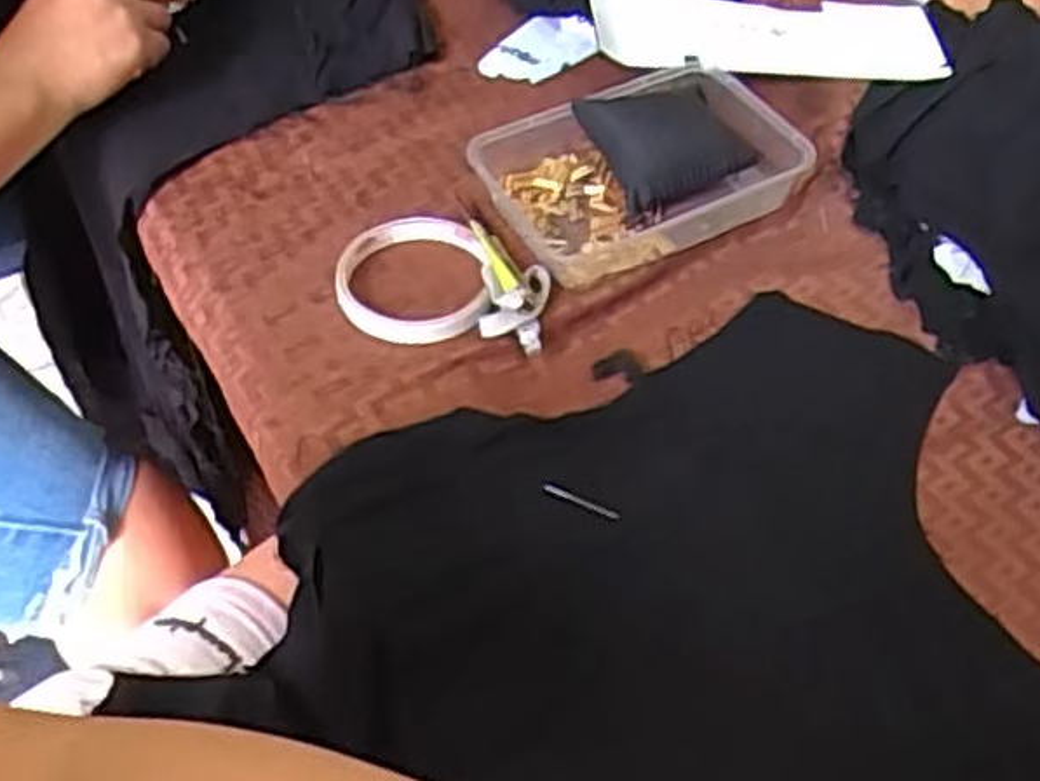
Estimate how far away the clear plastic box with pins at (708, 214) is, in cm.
62.8
